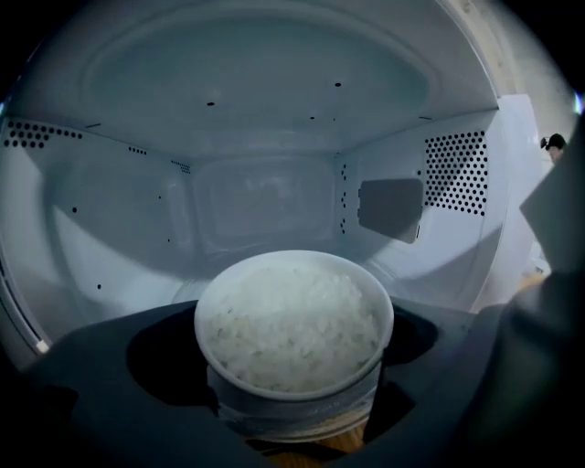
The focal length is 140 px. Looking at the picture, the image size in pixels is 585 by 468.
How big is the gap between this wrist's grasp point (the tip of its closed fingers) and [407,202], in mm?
147

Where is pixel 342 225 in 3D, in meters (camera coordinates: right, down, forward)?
(0.099, -0.017, 0.267)

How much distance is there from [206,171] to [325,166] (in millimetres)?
223

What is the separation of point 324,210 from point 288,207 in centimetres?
7.8

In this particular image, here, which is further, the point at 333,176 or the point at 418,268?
the point at 333,176

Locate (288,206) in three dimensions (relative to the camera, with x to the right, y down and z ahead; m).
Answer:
(-0.008, -0.053, 0.263)

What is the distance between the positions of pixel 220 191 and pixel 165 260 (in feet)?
0.47

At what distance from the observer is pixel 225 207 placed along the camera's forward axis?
23.0 cm

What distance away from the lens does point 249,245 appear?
25.8cm

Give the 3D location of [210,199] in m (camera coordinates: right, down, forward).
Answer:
(-0.145, -0.060, 0.220)

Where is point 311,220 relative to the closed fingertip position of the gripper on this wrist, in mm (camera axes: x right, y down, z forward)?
(30, -80, 173)

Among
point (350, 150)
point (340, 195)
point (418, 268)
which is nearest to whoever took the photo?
point (418, 268)

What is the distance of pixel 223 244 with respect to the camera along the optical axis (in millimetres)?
243

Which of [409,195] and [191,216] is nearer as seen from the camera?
[409,195]

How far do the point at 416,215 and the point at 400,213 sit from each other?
0.02 meters

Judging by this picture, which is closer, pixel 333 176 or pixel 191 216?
pixel 191 216

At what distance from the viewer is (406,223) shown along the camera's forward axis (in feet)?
0.42

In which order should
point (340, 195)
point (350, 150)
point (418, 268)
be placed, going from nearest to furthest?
point (418, 268)
point (350, 150)
point (340, 195)

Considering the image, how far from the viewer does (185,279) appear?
159 millimetres

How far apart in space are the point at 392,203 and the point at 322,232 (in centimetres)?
16.4

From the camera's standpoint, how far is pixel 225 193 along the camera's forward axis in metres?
0.23

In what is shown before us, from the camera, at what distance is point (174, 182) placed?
17.2cm

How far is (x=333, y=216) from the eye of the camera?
0.29 meters

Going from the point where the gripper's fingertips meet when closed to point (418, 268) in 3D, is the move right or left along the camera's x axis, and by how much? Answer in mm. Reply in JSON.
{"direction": "right", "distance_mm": 127}

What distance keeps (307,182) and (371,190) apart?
0.400 ft

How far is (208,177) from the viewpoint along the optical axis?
21.2 cm
